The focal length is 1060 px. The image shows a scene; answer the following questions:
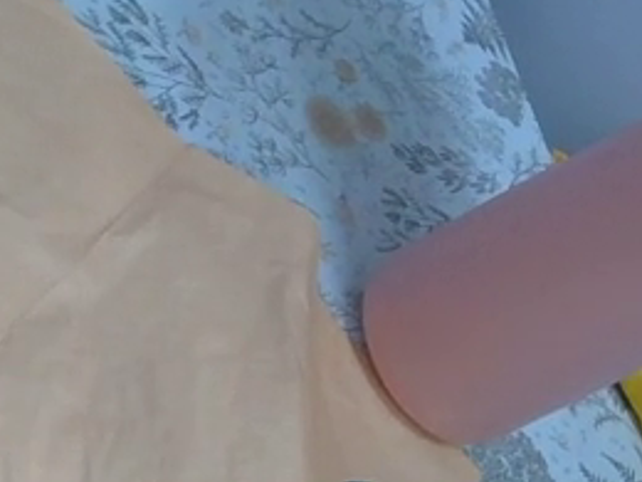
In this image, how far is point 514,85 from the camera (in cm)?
88.9

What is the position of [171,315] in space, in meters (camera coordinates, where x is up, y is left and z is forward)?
(-0.036, 0.073, 0.510)

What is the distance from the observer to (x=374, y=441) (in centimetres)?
58.4

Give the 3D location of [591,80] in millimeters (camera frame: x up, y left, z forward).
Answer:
(127, -214, 942)

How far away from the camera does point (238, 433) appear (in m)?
0.486

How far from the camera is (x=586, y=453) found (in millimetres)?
720

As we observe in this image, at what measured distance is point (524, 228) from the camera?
1.836ft

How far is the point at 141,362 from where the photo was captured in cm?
48.5

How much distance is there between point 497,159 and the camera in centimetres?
81.7

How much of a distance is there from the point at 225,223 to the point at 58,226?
9.7 centimetres

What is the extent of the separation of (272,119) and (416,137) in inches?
5.33

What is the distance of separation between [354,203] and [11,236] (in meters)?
0.254

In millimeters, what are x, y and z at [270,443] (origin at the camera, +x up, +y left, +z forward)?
(-94, 24, 491)

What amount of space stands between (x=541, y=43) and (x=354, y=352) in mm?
457

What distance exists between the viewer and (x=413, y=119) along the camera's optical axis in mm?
765

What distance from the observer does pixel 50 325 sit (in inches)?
18.46
